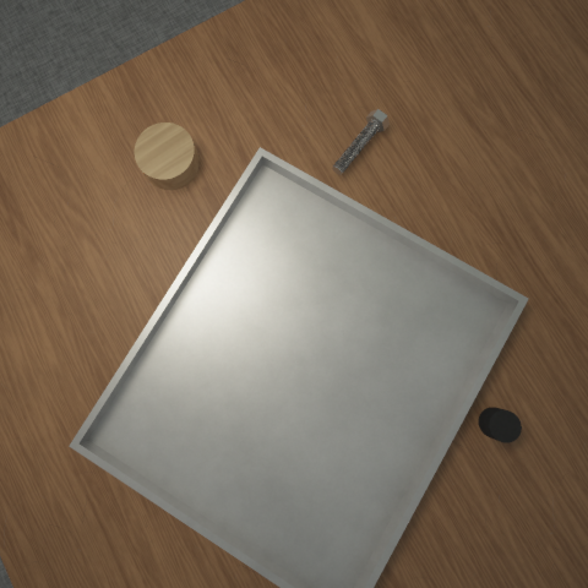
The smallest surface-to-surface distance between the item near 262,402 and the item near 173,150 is 4.4 centimeters.
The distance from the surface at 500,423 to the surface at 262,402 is 19.9 centimeters.
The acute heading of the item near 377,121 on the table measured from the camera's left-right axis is 51°.
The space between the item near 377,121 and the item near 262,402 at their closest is 2.1 centimeters.
